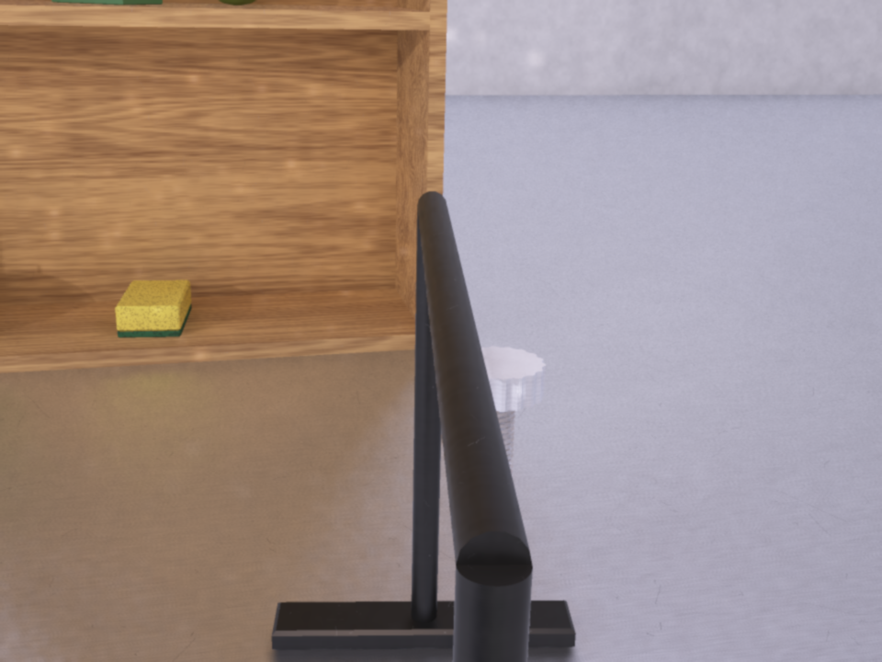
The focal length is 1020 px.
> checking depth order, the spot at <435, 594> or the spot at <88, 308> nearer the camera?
spot at <435, 594>
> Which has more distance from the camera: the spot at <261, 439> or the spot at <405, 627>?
spot at <261, 439>
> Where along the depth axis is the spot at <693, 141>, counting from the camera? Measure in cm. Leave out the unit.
233.6
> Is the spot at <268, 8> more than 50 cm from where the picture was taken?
Yes.
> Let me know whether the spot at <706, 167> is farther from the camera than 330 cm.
No.
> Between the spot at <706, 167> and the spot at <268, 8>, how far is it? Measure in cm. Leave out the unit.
131.1
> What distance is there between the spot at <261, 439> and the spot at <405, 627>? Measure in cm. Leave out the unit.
28.1
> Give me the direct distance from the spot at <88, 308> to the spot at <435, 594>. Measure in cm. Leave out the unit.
62.2
